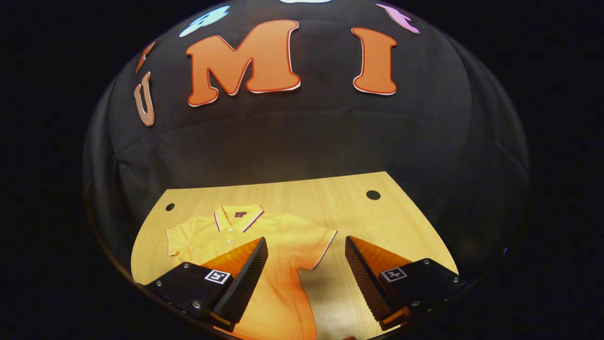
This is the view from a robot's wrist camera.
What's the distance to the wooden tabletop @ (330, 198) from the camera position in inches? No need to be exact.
19 inches
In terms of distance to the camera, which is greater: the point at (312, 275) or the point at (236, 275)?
the point at (312, 275)
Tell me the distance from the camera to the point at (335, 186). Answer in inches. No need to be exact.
22 inches
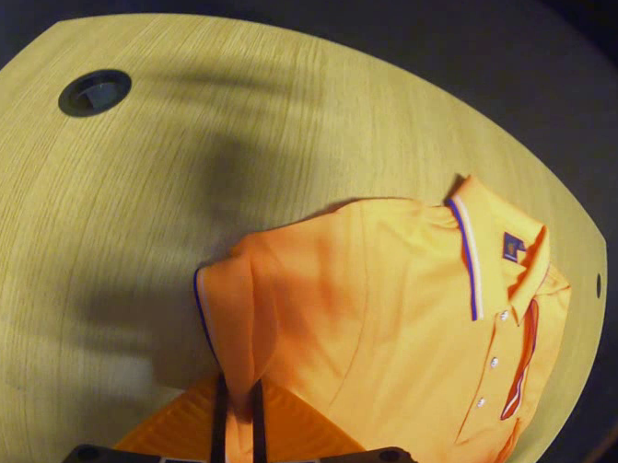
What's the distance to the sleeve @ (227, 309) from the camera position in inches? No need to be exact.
6 inches
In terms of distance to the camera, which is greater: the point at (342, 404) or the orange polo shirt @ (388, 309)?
the orange polo shirt @ (388, 309)
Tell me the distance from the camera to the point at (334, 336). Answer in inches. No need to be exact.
6 inches
